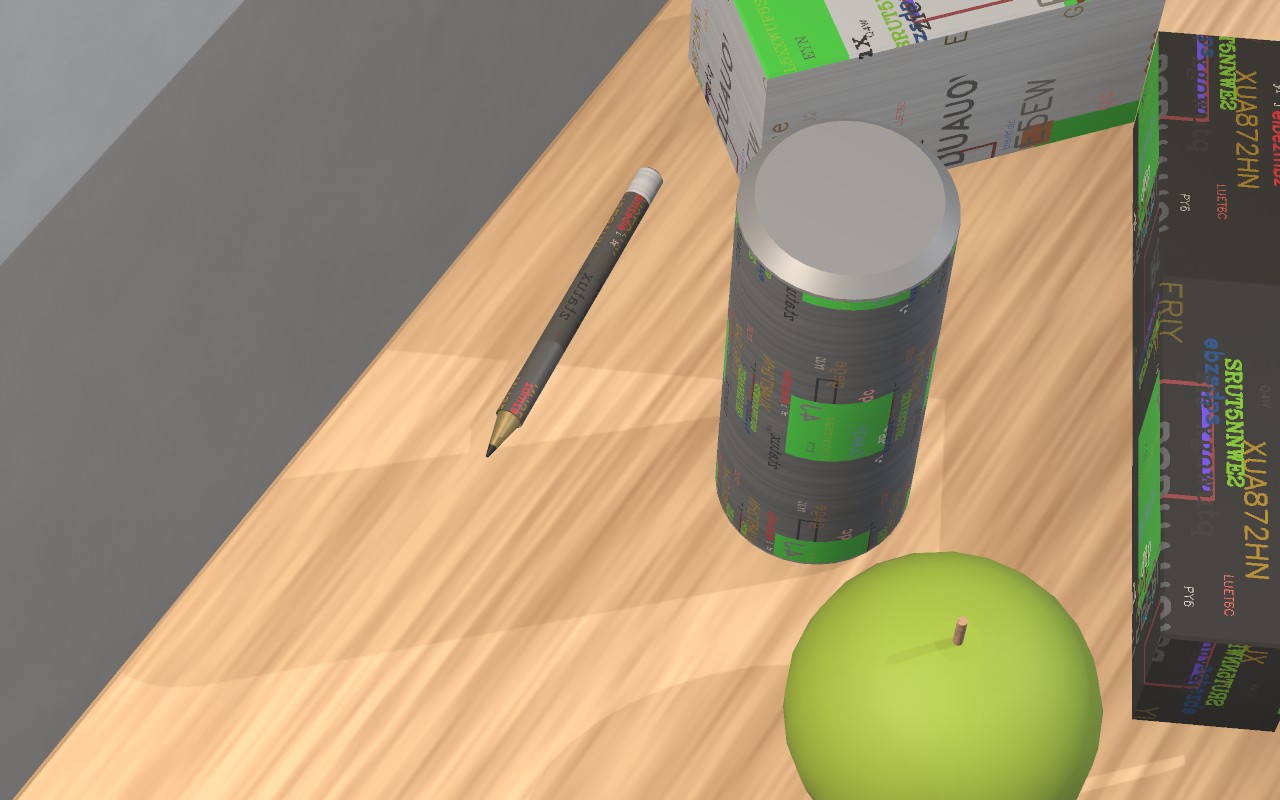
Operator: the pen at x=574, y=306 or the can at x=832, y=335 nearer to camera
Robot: the can
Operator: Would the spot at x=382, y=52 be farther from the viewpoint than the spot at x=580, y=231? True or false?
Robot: true
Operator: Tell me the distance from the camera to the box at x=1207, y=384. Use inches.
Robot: about 31 inches
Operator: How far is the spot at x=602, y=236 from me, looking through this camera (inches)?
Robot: about 33 inches
